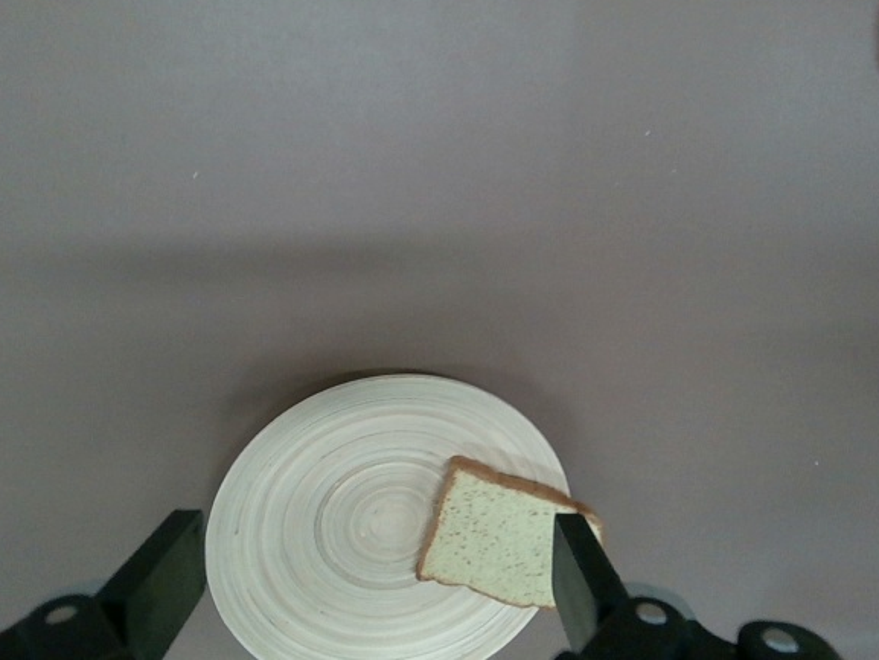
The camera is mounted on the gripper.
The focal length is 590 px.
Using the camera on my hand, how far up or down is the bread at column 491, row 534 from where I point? 15.9 cm down
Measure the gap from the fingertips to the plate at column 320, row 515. 35.5 cm
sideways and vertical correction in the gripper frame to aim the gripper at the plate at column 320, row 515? 7.2 cm left, 14.6 cm down
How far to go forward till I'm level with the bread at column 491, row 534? 31.1 cm
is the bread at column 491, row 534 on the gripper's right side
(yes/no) yes
